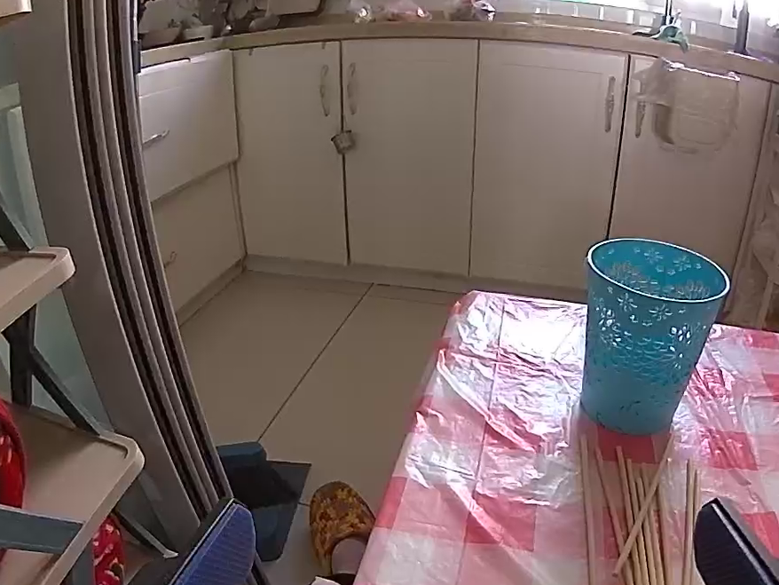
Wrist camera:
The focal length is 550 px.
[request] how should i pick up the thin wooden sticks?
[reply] gently, gripping them across their length near the middle
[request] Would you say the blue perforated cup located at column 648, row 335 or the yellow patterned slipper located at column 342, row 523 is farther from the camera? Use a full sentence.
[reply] Measured from the camera, the farther of the blue perforated cup located at column 648, row 335 and the yellow patterned slipper located at column 342, row 523 is the yellow patterned slipper.
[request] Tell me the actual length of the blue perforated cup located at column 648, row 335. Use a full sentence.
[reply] Physically, the blue perforated cup located at column 648, row 335 is about 196 millimetres in length.
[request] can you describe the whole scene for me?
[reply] it's a kitchen with white cabinets along the back and a light tiled floor. in front there's a table with a shiny red and white checked cover, holding a blue basket with cut-out flower patterns and some thin wooden sticks. part of someone's foot in a patterned slipper shows beside the table, and there's a sliding door frame and some shelves on the left.
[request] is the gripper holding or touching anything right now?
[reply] no, the gripper looks open and isn't holding anything.
